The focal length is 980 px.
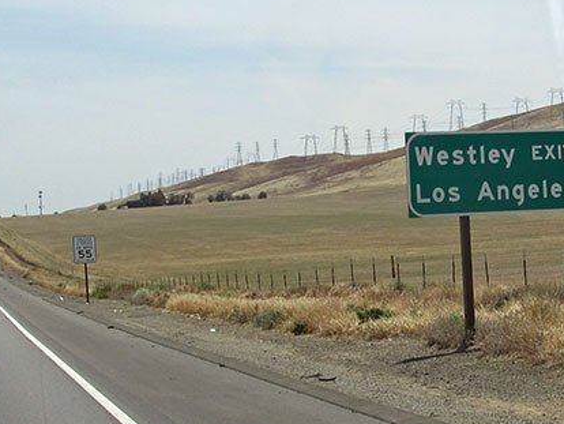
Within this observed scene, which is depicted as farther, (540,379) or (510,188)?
(510,188)

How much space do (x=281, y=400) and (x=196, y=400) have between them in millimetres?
1066

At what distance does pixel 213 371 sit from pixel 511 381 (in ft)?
15.7

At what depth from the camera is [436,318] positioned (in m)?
16.7

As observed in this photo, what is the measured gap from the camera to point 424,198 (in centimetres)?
1603

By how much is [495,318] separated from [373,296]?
9.01m

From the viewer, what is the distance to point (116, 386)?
1361 cm

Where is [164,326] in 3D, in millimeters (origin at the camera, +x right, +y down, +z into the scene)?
(-2939, 2859, 24686)

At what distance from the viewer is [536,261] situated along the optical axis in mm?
53396

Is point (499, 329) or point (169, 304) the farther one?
point (169, 304)

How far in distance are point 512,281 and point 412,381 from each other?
1061 inches

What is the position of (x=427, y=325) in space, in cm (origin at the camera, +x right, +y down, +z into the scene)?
(241, 188, 1617)

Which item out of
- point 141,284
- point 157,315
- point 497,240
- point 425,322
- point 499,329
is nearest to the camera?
point 499,329

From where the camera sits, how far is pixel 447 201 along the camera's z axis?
16072 millimetres

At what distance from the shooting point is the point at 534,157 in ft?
53.4

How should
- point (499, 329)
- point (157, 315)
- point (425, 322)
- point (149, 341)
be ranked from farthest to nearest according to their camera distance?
point (157, 315) → point (149, 341) → point (425, 322) → point (499, 329)

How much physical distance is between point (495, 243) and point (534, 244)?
12.6 feet

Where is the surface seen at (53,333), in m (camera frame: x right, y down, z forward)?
(-5.51, 2.93, 24.03)

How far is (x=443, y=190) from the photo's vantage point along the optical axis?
16.1 metres

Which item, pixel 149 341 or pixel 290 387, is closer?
pixel 290 387

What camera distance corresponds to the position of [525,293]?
61.0ft

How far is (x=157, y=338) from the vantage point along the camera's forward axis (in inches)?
831

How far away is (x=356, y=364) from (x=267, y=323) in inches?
271
